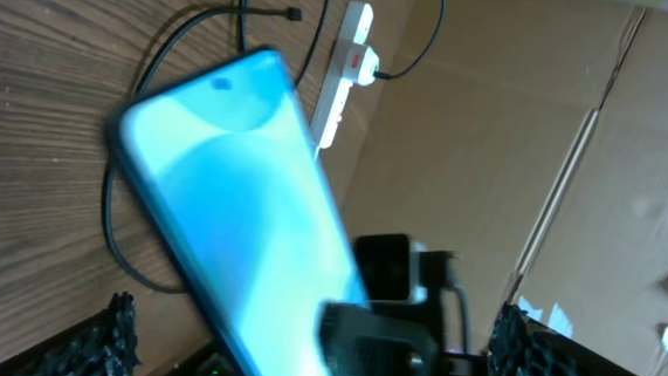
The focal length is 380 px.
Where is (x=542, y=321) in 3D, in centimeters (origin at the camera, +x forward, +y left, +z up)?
(88.8, -48.0, -30.8)

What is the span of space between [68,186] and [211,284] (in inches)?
6.85

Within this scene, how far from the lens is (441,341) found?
206mm

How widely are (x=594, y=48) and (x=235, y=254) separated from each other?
974 millimetres

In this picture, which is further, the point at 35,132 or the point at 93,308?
the point at 93,308

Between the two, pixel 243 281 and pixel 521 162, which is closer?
pixel 243 281

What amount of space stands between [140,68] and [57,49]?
0.178ft

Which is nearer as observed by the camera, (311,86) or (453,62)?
(311,86)

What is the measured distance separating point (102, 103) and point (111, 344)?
182 mm

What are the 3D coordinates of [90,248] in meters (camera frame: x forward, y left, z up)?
(0.249, 0.165, -0.041)

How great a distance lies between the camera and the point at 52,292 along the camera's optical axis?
23.2 cm

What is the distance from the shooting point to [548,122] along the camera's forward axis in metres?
0.855

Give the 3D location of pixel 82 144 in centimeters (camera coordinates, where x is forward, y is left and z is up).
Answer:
(21.6, 14.7, 2.5)

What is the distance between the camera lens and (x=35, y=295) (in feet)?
0.725

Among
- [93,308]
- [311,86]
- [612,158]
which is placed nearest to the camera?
[93,308]

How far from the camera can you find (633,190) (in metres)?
0.828

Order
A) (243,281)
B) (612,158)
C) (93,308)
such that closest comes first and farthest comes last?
(243,281) < (93,308) < (612,158)

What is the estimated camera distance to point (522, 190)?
0.877 metres

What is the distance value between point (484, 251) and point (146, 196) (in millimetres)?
924

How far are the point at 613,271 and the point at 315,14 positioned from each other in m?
0.846

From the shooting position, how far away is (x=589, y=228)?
2.798 ft

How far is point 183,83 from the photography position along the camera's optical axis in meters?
0.093

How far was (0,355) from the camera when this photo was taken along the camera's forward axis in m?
0.213
